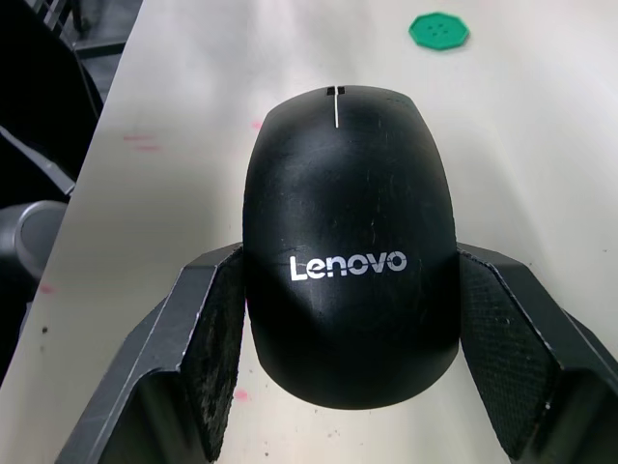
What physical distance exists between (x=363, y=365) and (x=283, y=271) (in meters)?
0.03

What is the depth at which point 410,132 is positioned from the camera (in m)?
0.11

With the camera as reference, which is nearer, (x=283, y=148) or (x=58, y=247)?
(x=283, y=148)

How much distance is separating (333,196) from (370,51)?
279 mm

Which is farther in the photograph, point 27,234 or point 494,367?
point 27,234

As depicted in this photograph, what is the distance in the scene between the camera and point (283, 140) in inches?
4.22

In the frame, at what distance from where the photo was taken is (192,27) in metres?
0.36

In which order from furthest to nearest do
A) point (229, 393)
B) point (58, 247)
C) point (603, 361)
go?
point (58, 247) > point (229, 393) > point (603, 361)

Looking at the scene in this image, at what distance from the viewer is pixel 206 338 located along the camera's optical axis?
0.217 ft

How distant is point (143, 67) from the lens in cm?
33.6

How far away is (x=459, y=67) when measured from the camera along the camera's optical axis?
30.8 cm

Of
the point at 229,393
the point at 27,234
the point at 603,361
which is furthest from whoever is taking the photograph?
the point at 27,234

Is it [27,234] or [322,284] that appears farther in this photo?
[27,234]

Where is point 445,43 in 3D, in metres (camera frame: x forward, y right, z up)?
(0.318, 0.116, 0.157)

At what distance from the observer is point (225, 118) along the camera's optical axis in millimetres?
294

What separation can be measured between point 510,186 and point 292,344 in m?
0.21

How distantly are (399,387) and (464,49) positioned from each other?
32.0 cm

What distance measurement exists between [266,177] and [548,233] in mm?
196

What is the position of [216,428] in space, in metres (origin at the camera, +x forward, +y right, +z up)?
(0.070, -0.017, -0.038)

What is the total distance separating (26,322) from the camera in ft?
0.71

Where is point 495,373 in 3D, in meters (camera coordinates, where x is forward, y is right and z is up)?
(0.072, 0.036, -0.028)

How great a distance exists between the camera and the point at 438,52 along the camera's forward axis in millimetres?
320
